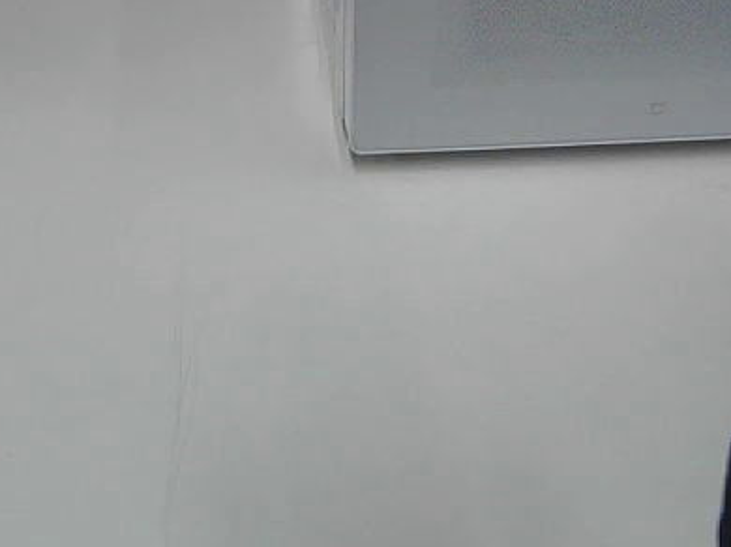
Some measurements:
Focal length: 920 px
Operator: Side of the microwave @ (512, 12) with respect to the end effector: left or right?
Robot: Right!
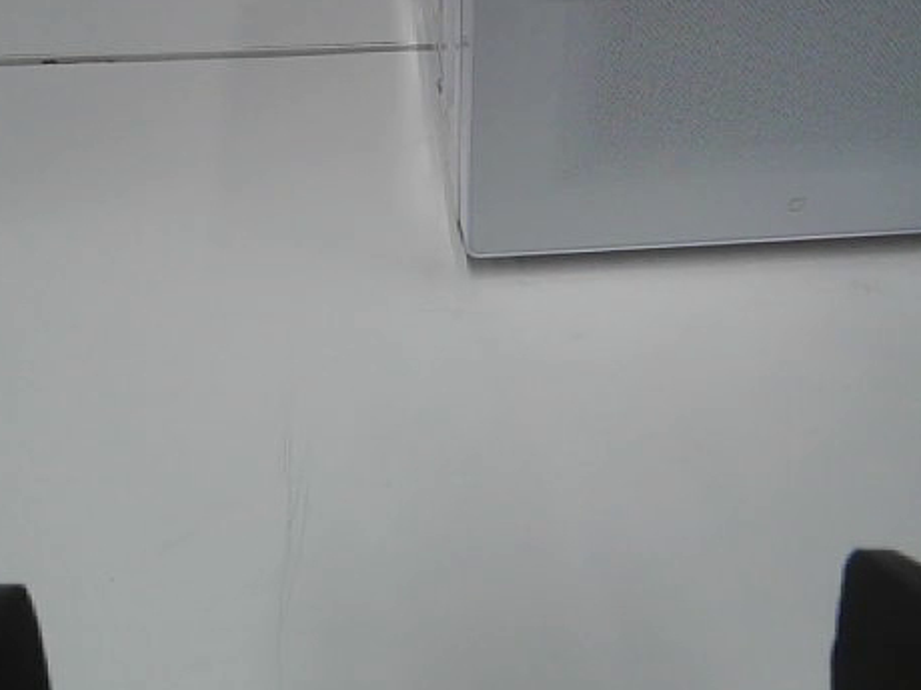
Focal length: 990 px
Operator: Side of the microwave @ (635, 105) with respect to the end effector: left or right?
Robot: Right!
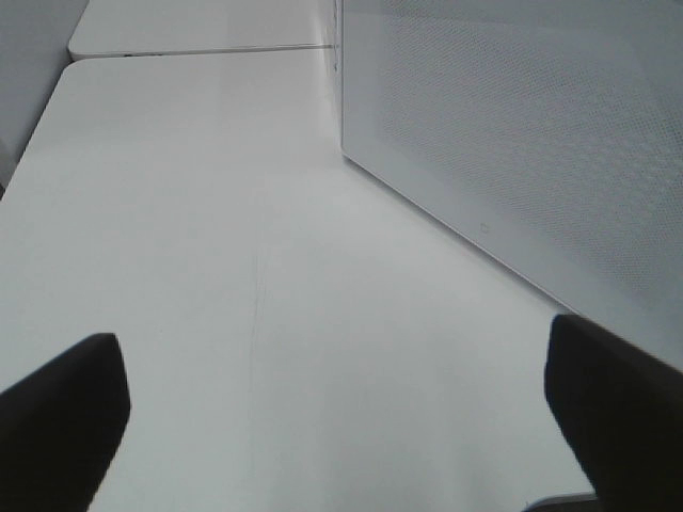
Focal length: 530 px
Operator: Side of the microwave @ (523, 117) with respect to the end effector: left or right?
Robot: Right!
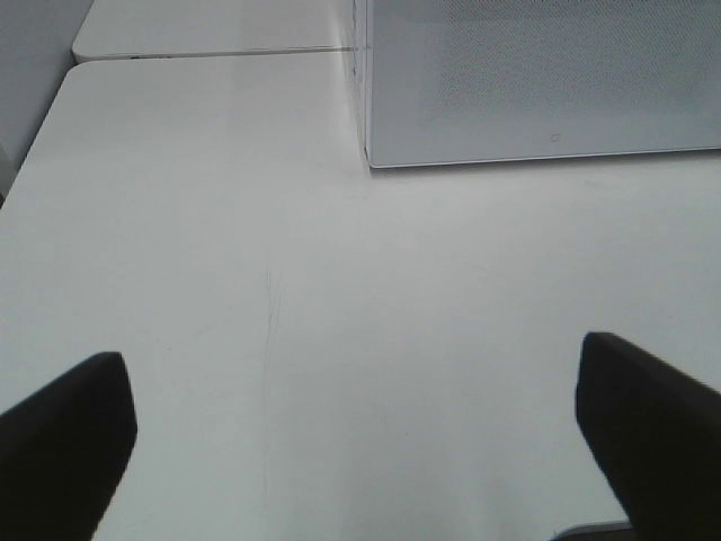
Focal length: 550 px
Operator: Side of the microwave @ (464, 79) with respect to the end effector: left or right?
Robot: Right!
